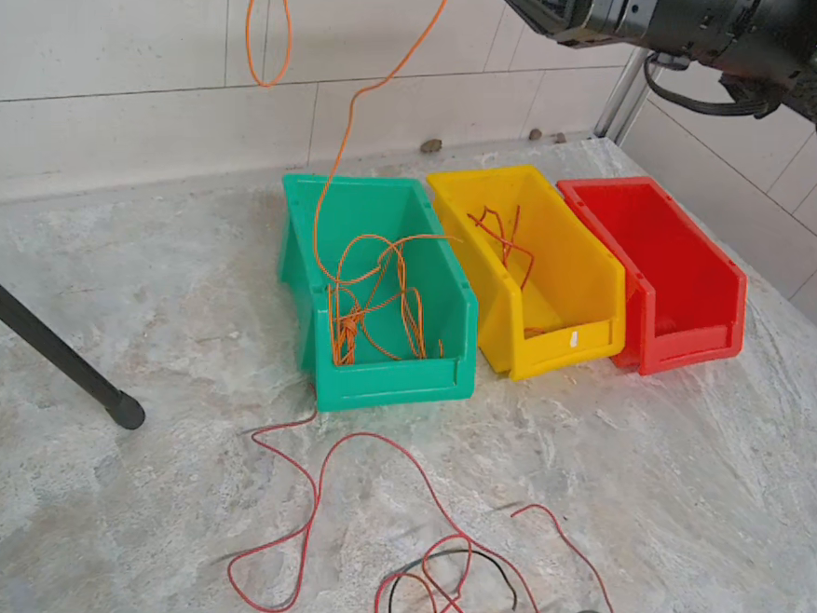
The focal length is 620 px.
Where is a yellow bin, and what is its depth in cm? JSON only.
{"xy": [546, 275], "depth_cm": 58.0}
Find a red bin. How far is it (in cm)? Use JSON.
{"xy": [683, 279], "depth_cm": 58.6}
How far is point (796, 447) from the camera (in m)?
0.54
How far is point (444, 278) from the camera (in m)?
0.48
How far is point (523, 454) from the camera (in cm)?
47.2
